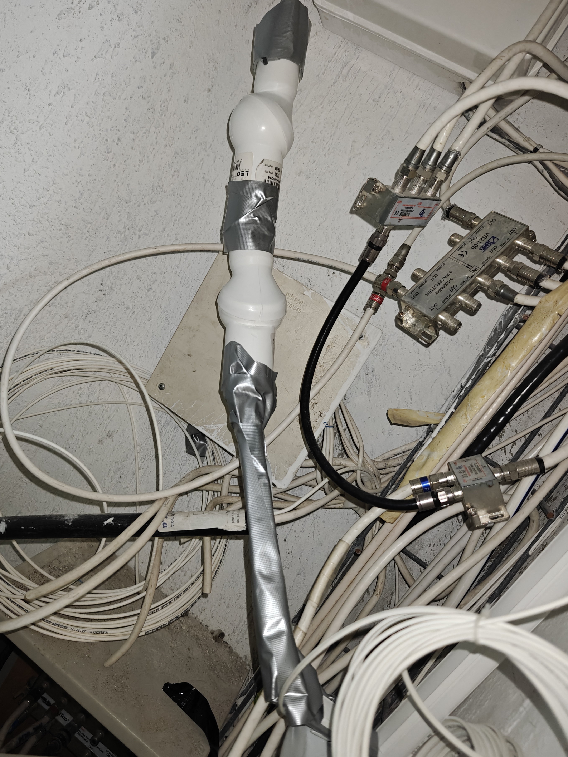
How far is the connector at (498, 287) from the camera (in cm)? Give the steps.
Edges: (475, 280), (514, 298)
Actual size ≈ 3.5 cm
Size in the image = √((514 − 475)² + (298 − 280)²) = 43 px
Focal length ≈ 570 px
Distance from the camera = focal length × actual size / size in the image = 570 × 3.5 / 43 = 46.4 cm
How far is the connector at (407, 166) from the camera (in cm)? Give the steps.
Edges: (421, 148), (394, 191)
Actual size ≈ 3.7 cm
Size in the image = √((421 − 394)² + (191 − 148)²) = 51 px
Distance from the camera = focal length × actual size / size in the image = 570 × 3.7 / 51 = 41.4 cm
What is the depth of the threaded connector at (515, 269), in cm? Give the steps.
Edges: (494, 260), (539, 283)
Actual size ≈ 4.1 cm
Size in the image = √((539 − 494)² + (283 − 260)²) = 51 px
Distance from the camera = focal length × actual size / size in the image = 570 × 4.1 / 51 = 45.8 cm
